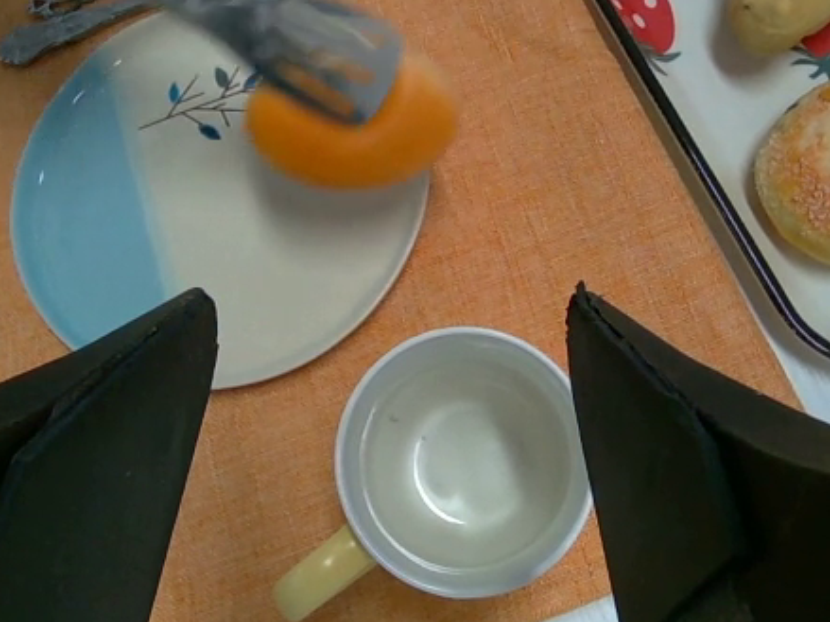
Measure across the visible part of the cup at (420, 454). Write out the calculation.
True size ≈ 7.5 cm
Endpoints: (406, 343), (438, 594)
Size in pixels = √((438 − 406)² + (594 − 343)²) = 253 px
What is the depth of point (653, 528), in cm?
9.7
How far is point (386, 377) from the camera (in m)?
0.239
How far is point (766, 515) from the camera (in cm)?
6.8
